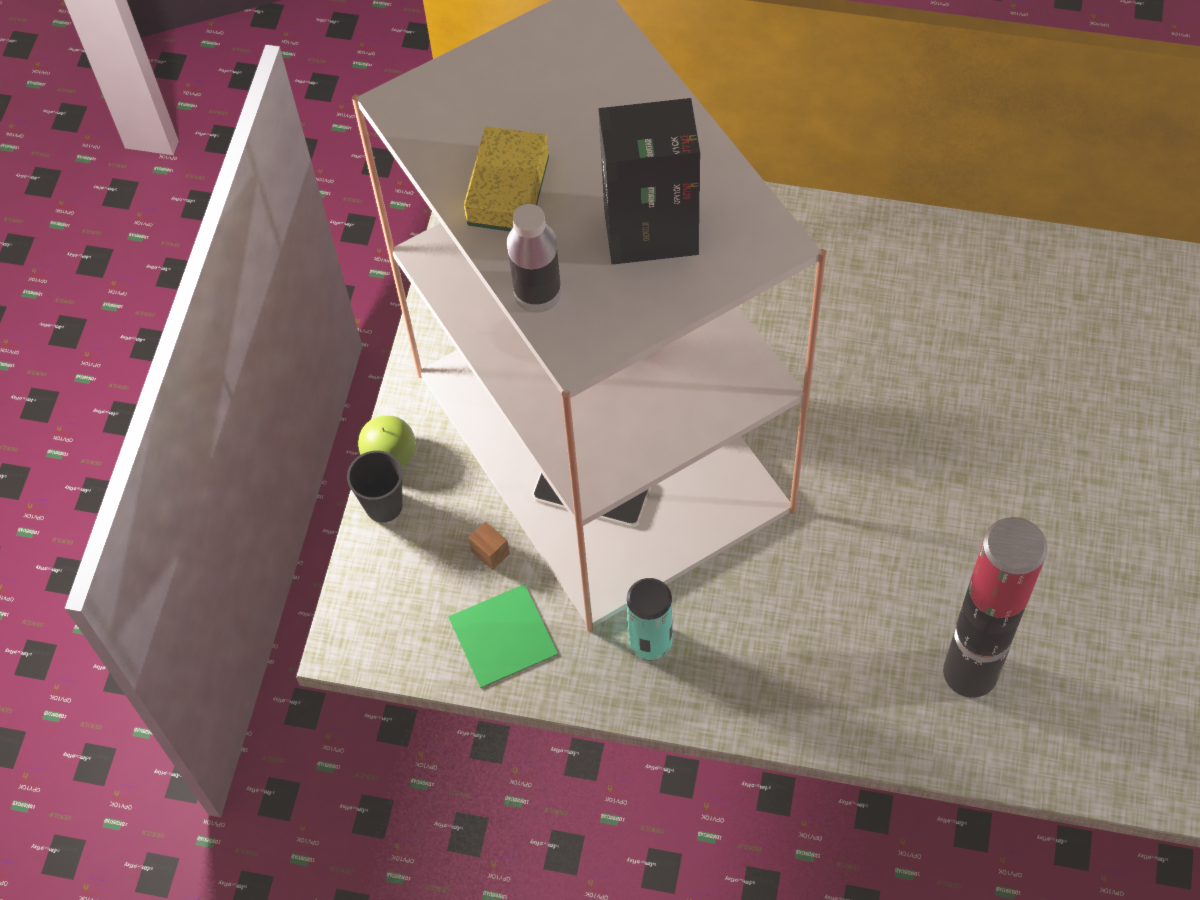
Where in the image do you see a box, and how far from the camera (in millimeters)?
(650, 180), 1835 millimeters

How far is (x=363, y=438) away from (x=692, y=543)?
437 millimetres

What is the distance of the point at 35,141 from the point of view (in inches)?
142.93

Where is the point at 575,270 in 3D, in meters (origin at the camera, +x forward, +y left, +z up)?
(1.952, 0.025, 0.180)

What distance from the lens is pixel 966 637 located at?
7.265 feet

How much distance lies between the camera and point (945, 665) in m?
2.332

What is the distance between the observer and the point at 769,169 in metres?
2.680

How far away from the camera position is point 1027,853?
293.1 cm

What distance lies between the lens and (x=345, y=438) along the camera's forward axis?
130.27 inches

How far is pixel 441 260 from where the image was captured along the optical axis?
2306 millimetres

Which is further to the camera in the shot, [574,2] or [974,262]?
[974,262]

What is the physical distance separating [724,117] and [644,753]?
1.013 metres

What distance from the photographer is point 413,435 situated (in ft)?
8.168

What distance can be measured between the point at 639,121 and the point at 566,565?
757mm

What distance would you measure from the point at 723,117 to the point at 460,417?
21.01 inches

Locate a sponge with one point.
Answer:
[505,176]

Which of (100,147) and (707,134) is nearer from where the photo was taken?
(707,134)

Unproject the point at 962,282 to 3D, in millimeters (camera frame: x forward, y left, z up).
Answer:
(2617, -486, 225)
